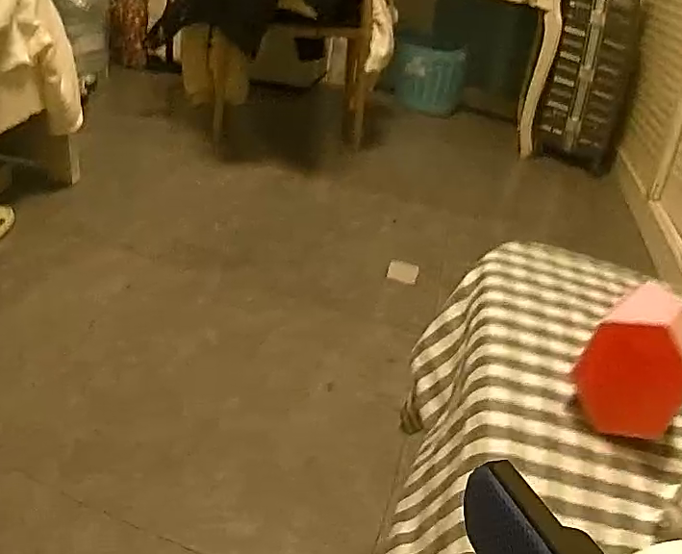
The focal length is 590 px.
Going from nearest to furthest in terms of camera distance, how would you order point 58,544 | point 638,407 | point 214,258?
point 638,407 → point 58,544 → point 214,258

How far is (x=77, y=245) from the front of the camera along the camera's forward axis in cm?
122.4

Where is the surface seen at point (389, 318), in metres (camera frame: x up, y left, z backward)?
(-0.083, -0.098, -1.194)

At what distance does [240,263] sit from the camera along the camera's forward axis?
49.77 inches

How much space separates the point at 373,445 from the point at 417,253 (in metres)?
0.627

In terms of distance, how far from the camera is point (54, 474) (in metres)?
0.739

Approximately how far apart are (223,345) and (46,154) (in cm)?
80.5

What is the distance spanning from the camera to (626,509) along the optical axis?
9.65 inches

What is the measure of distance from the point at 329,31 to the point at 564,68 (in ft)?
3.045

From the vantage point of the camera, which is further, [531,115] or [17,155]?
[531,115]

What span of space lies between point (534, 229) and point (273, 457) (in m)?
1.132

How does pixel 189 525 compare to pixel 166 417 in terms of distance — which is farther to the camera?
pixel 166 417

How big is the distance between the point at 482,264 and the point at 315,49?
192.7cm

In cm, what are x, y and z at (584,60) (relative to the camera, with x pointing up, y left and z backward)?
(78.0, -92.3, -194.7)

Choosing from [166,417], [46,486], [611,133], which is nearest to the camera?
[46,486]

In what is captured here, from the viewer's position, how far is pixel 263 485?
2.652 ft

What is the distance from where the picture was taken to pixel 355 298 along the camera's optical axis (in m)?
1.229

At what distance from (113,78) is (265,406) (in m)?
1.917

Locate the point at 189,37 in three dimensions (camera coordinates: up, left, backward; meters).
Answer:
(0.780, 0.461, -1.764)

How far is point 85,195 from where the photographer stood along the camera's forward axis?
1.414m

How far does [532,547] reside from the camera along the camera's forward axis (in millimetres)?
87

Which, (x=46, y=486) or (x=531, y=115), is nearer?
(x=46, y=486)

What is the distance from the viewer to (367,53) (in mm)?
1679
